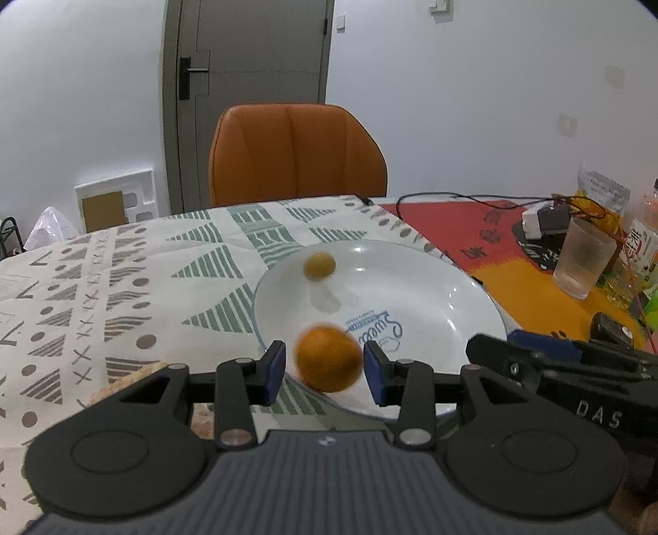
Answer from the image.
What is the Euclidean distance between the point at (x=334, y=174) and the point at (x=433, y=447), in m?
0.773 m.
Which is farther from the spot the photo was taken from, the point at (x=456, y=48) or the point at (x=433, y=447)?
The point at (x=456, y=48).
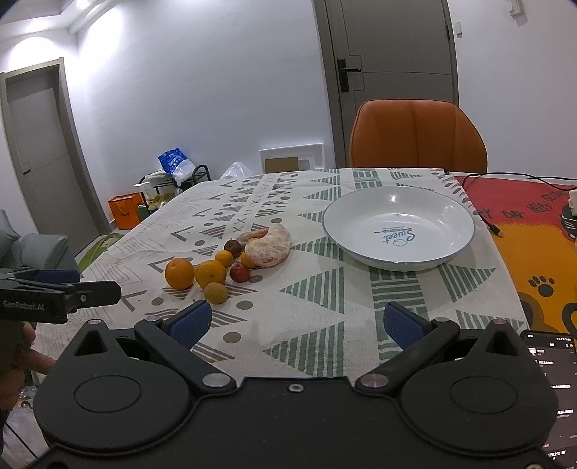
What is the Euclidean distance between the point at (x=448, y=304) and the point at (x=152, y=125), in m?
2.364 m.
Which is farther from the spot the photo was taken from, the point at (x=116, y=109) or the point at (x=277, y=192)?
The point at (x=116, y=109).
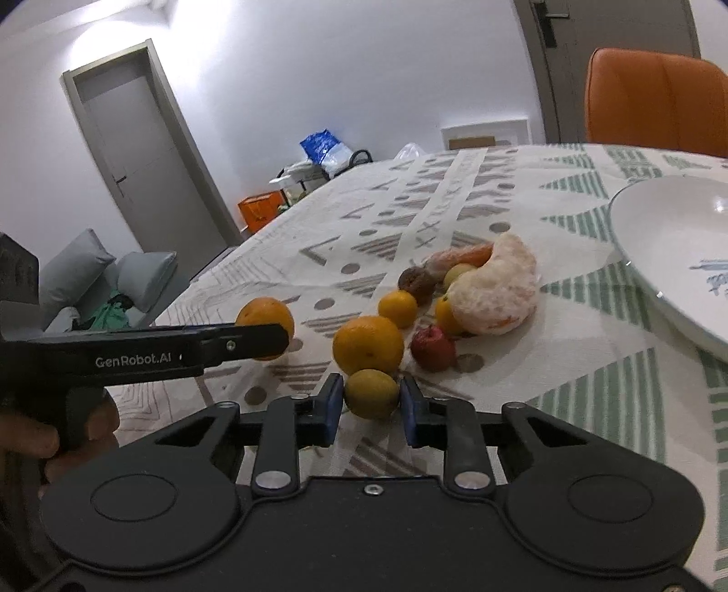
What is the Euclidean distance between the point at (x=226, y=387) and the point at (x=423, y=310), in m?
0.148 m.
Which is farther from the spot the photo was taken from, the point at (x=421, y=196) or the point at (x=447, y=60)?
The point at (x=447, y=60).
